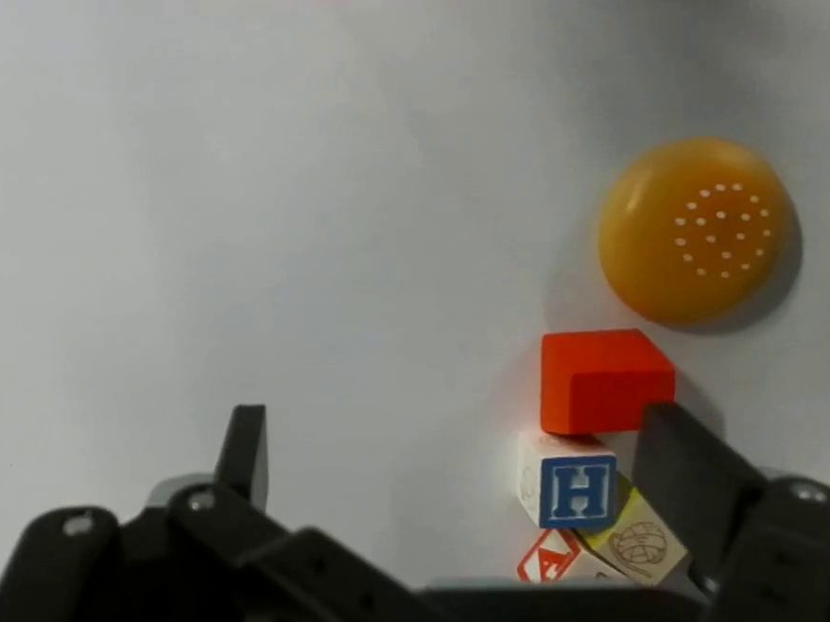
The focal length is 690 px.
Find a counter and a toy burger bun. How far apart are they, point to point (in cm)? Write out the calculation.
Counter: pixel (0, 235), depth ≈ 26.6 cm
Toy burger bun: pixel (697, 231), depth ≈ 24.9 cm
Gap in the image plane ≈ 25.8 cm
Depth gap = 26.6 − 24.9 = 1.7 cm
Straight-line distance = √(gap in the image plane² + depth gap²) = √(25.8² + 1.7²) = 25.9 cm
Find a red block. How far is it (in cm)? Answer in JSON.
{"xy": [605, 383], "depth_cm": 24.6}
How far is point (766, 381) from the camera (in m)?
0.28
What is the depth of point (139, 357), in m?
0.28
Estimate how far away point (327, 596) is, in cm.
8.5
